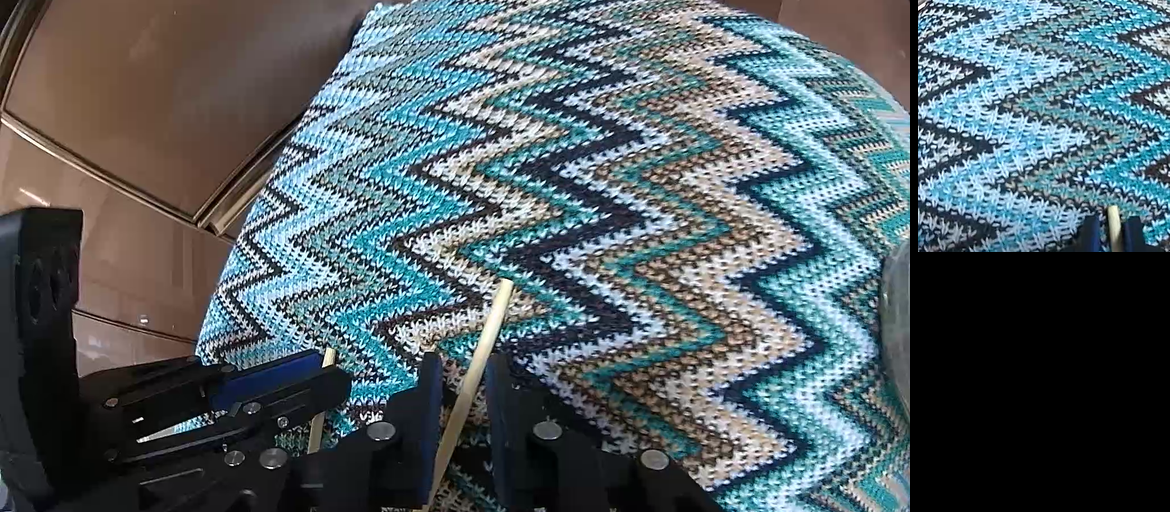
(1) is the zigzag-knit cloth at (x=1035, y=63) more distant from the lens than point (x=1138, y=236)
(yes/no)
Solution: yes
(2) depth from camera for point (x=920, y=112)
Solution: approx. 13.1 cm
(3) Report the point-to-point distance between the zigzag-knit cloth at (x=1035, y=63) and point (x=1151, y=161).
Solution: approx. 7.6 cm
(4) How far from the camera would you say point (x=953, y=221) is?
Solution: approx. 11.5 cm
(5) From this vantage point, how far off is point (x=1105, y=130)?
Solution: approx. 13.1 cm
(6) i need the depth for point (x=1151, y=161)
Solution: approx. 12.7 cm
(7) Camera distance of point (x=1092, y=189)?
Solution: approx. 12.2 cm
